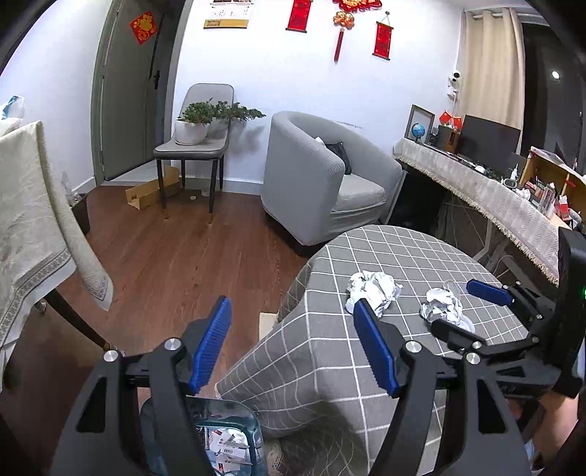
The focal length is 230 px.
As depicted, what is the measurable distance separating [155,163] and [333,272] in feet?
8.339

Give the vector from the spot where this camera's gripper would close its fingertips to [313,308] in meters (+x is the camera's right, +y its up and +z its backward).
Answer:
(0.024, -0.037, -0.104)

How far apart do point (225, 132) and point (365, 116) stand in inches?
39.17

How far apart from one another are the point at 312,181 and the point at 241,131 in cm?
85.6

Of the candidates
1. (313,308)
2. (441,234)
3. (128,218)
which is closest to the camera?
(313,308)

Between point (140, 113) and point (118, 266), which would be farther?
point (140, 113)

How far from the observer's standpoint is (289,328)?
0.235m

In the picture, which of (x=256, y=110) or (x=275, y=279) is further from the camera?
(x=256, y=110)

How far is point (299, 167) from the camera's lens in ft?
3.156

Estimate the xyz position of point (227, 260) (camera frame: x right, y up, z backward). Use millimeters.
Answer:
(-302, -85, -1041)

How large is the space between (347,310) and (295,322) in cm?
5.9

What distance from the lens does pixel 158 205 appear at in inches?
53.06

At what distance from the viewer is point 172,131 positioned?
1352mm

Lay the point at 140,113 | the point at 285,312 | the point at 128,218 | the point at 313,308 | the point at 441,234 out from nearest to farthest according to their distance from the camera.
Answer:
the point at 313,308, the point at 285,312, the point at 128,218, the point at 441,234, the point at 140,113

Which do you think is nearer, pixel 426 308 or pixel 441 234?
pixel 426 308

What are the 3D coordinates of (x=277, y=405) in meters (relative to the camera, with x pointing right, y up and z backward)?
(-0.018, -0.214, -0.237)

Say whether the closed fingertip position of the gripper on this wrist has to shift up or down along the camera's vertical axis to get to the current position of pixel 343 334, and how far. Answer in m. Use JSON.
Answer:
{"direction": "down", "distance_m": 0.059}

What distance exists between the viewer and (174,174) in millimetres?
1456

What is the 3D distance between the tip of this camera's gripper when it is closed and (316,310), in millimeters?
113

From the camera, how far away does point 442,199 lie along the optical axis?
4.994 ft

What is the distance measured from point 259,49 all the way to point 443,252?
157.2 centimetres

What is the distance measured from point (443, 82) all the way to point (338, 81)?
96.3cm

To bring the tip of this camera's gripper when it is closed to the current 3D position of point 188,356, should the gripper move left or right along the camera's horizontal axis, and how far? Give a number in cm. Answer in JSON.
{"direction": "left", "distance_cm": 3.9}

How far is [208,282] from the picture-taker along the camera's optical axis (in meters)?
0.904

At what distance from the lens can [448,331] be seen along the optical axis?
5.30 inches

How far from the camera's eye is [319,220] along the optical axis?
3.248ft

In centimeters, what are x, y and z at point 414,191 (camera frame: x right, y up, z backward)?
(92.4, 38.3, -148.0)
